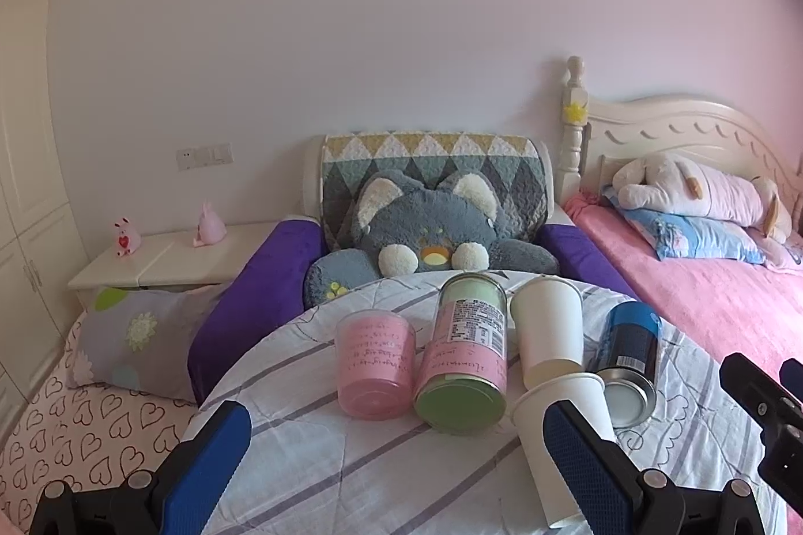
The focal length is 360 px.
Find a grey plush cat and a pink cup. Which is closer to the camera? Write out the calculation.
Grey plush cat: pixel (407, 227), depth ≈ 86.9 cm
Pink cup: pixel (374, 341), depth ≈ 26.5 cm
Depths: 26.5 < 86.9
Answer: pink cup
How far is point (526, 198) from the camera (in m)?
0.948
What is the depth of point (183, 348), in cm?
78.5
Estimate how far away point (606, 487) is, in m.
0.067
